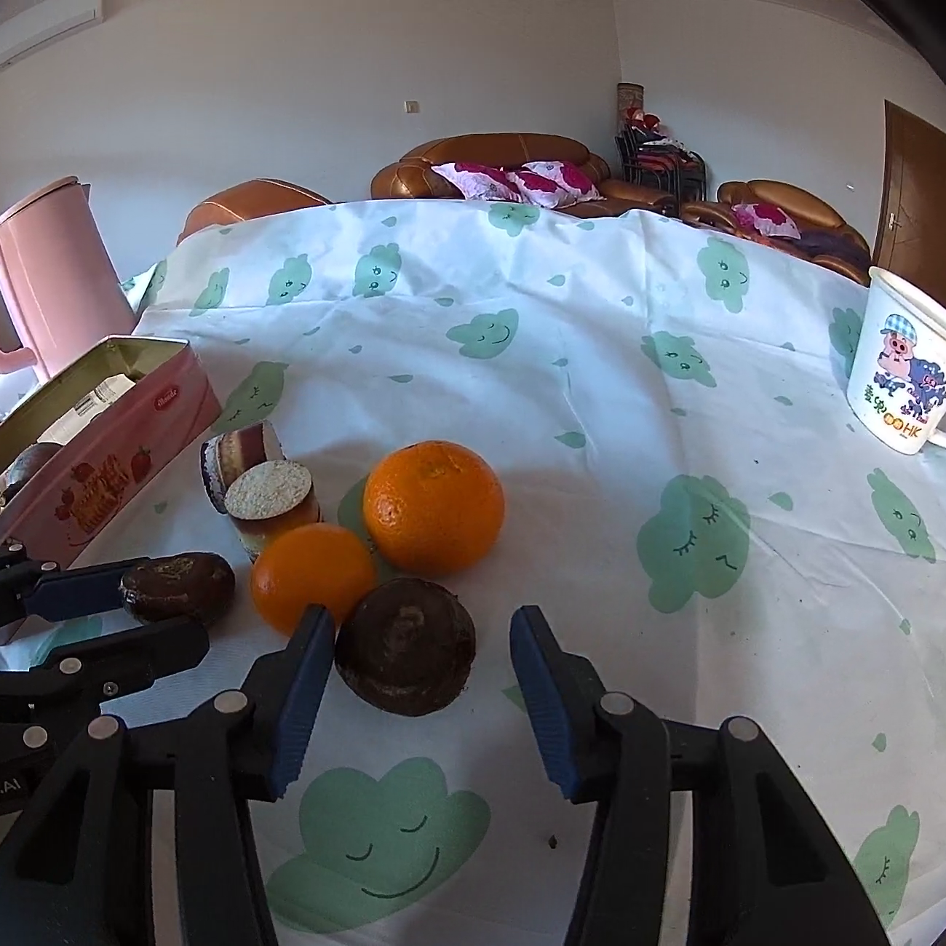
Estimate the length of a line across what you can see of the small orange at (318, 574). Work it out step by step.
Physical size ≈ 4.1 cm
Edge pixels: (250, 590), (378, 560)
Size in pixels = sqrt((378 - 250)^2 + (590 - 560)^2) = 131 px
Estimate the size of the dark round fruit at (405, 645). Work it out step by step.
Physical size ≈ 3.7 cm
Edge pixels: (355, 608), (463, 688)
Size in pixels = sqrt((463 - 355)^2 + (688 - 608)^2) = 134 px
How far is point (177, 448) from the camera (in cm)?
22.4
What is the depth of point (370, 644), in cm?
11.4
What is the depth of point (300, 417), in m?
0.226
